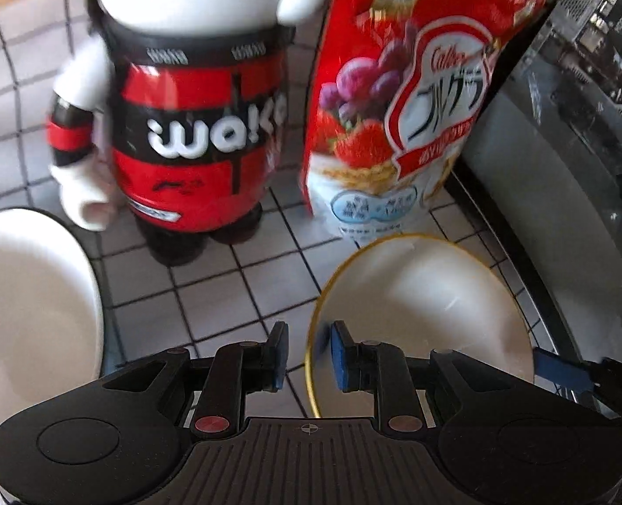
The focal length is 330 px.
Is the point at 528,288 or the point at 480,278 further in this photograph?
the point at 528,288

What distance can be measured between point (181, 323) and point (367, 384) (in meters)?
0.145

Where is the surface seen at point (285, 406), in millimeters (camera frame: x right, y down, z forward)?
(-16, 98, 192)

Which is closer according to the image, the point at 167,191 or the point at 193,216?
the point at 167,191

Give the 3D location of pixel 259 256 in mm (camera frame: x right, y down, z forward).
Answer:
(-38, 3, 239)

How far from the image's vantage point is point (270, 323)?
21.7 centimetres

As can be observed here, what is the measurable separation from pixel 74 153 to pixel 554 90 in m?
0.401

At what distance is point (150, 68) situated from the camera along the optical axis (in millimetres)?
91

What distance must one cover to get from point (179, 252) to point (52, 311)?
0.107m

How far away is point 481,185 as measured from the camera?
0.961 feet

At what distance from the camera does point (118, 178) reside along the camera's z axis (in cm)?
13.6

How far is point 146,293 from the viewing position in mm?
202

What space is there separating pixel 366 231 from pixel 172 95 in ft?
0.542

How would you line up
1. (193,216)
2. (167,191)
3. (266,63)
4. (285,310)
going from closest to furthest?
(266,63) < (167,191) < (193,216) < (285,310)

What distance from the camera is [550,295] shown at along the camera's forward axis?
9.87 inches

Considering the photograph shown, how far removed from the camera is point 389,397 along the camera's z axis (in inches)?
2.75

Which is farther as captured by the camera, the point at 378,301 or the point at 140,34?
the point at 378,301

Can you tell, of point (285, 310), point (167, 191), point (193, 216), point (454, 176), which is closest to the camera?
point (167, 191)

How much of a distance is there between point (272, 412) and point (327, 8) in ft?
0.697

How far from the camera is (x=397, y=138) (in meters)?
0.164

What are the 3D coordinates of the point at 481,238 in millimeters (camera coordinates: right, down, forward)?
(182, -15, 315)

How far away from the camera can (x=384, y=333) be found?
18.8 centimetres

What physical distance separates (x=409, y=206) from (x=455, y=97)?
87 millimetres
